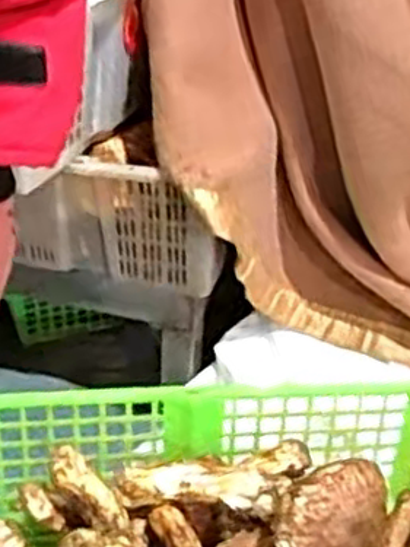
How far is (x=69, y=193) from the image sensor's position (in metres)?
0.910

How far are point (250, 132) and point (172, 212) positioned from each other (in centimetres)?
10.9

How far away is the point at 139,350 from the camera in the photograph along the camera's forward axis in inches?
46.71

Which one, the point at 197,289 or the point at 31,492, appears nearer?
the point at 31,492

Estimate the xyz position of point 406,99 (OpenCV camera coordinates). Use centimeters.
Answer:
(19.1, -16.4, 87.0)

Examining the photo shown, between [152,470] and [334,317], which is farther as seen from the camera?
[334,317]

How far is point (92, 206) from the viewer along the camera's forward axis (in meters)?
0.915

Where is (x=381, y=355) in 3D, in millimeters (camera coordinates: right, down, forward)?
(200, 93, 1037)

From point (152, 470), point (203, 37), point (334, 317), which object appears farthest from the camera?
point (334, 317)

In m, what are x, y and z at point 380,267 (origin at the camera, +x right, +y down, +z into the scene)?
(0.187, -0.006, 0.976)

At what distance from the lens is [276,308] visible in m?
1.043

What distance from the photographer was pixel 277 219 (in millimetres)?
1000

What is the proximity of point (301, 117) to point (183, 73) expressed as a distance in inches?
5.65

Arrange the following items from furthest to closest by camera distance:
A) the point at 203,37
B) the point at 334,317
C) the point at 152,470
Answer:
the point at 334,317, the point at 203,37, the point at 152,470

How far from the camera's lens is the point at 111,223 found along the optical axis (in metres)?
0.922

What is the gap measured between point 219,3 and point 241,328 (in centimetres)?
37.1

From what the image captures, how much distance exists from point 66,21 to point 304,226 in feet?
1.910

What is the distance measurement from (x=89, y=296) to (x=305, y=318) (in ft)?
0.815

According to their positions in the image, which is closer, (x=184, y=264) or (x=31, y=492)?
(x=31, y=492)

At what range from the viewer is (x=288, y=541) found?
49.4 cm

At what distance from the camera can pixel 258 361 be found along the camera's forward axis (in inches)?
41.95

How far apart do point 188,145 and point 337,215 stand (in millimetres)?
217

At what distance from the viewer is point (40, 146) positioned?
1.489 ft
